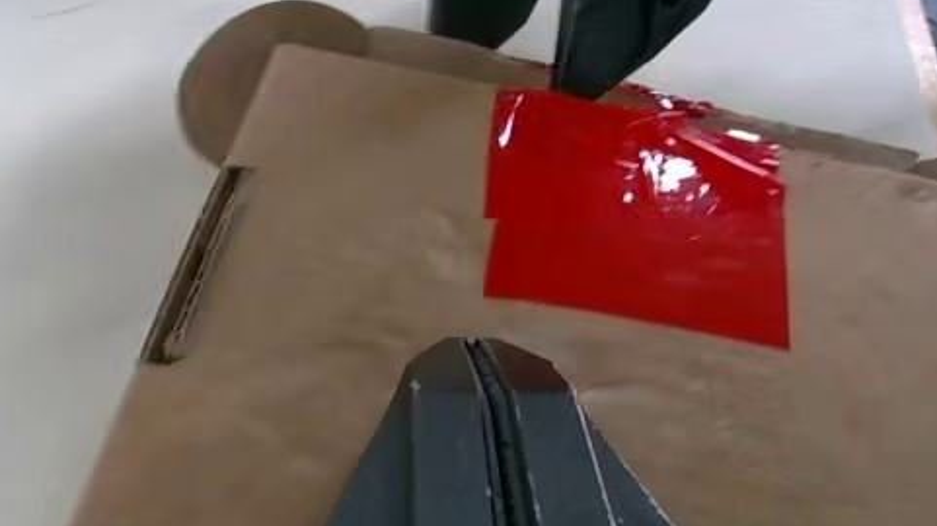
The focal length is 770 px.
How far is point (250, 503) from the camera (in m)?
0.093
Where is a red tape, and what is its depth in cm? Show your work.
Pixel: (630, 213)
Endpoints: (487, 186), (783, 236)
Apparent span = √((783 - 487)² + (236 - 186)²) = 300 px
Physical span ≈ 4.6 cm
Distance from the camera = focal length · physical span / apparent span = 770 · 4.6 / 300 = 11.8 cm
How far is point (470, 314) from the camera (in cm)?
10.9
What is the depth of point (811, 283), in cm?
11.3
